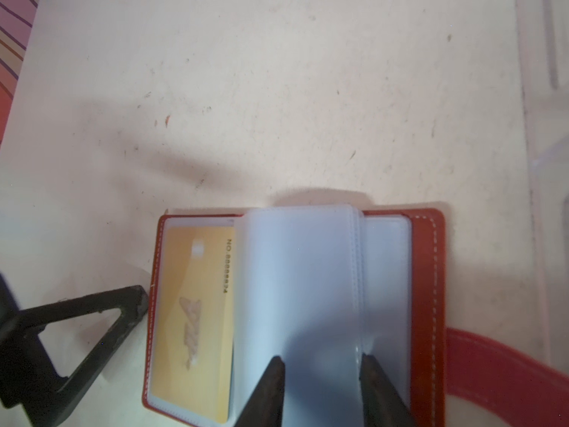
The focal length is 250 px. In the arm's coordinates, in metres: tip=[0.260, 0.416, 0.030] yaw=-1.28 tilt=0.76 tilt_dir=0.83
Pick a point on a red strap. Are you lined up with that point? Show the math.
Red strap: pixel (546, 404)
Spot straight below the gripper: (323, 364)
Error right in the picture ≈ 0.070 m
Error up in the picture ≈ -0.003 m
Picture right, in the arm's axes = (cos(yaw), sin(yaw)) = (cos(-1.28), sin(-1.28)) = (0.287, -0.958)
Picture up, in the arm's axes = (-sin(yaw), cos(yaw)) = (0.958, 0.287)
Move = error right · picture right + error up · picture up = 0.070 · (0.287, -0.958) + (-0.003) · (0.958, 0.287) = (0.017, -0.068) m
Target = tip + move = (0.260, 0.416) + (0.017, -0.068) = (0.277, 0.348) m
Length of the move = √(0.017² + (-0.068)²) = 0.070 m
Lined up (within 0.02 m)? 0.070 ≥ 0.02, so no
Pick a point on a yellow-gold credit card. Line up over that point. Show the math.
Yellow-gold credit card: pixel (191, 362)
Spot straight below the gripper: (323, 364)
Error right in the picture ≈ -0.075 m
Error up in the picture ≈ -0.010 m
Picture right, in the arm's axes = (cos(yaw), sin(yaw)) = (cos(-1.28), sin(-1.28)) = (0.287, -0.958)
Picture up, in the arm's axes = (-sin(yaw), cos(yaw)) = (0.958, 0.287)
Move = error right · picture right + error up · picture up = -0.075 · (0.287, -0.958) + (-0.010) · (0.958, 0.287) = (-0.031, 0.069) m
Target = tip + move = (0.260, 0.416) + (-0.031, 0.069) = (0.229, 0.485) m
Length of the move = √((-0.031)² + 0.069²) = 0.076 m
Already lined up (within 0.02 m)? 0.076 ≥ 0.02, so no
